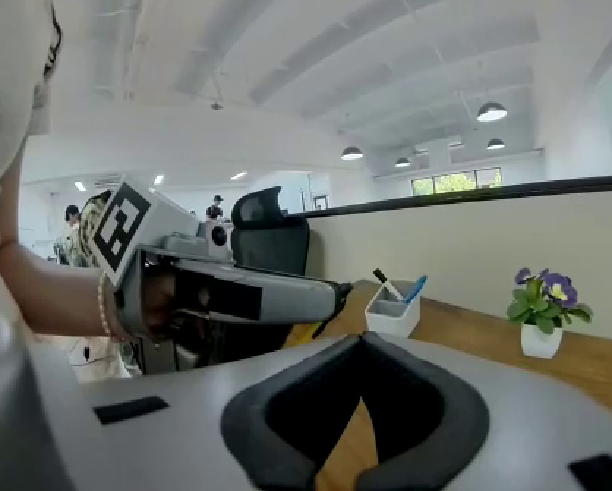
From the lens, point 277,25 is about 2.3 m away.
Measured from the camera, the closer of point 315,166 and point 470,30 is point 470,30.
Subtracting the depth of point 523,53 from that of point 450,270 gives -1.2 m.
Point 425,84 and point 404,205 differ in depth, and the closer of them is point 404,205.
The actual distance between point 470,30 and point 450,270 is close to 4.1 m.
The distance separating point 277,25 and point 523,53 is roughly 4.2 m.
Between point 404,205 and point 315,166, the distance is 5.1 m.
